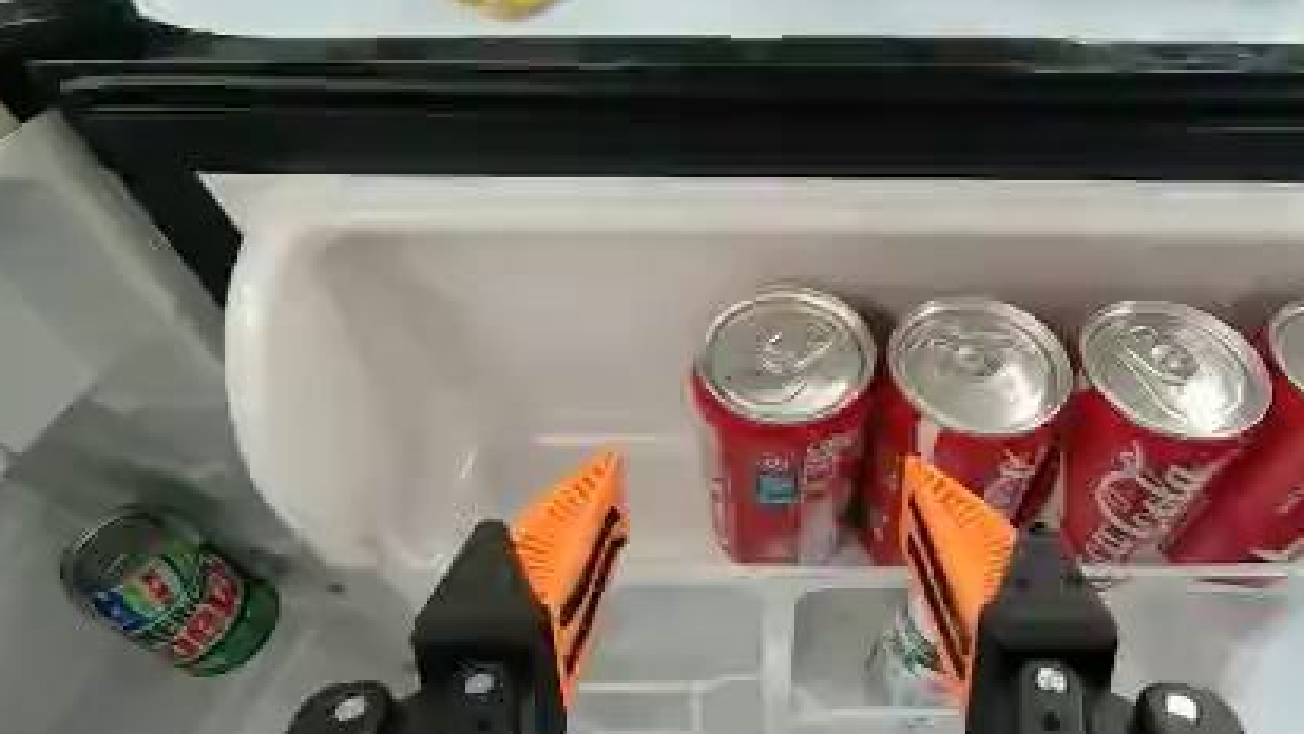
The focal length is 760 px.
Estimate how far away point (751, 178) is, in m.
0.21
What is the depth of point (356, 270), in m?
0.23
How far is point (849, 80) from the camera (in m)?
0.20
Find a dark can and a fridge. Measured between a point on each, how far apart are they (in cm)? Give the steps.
Dark can: pixel (144, 571), depth: about 40.0 cm
Fridge: pixel (68, 261), depth: about 25.9 cm
Offset across the image: about 17.3 cm
Depth offset = 40.0 - 25.9 = 14.1 cm
Distance = sqrt(offset across the image^2 + depth offset^2) = sqrt(17.3^2 + 14.1^2) = 22.3 cm
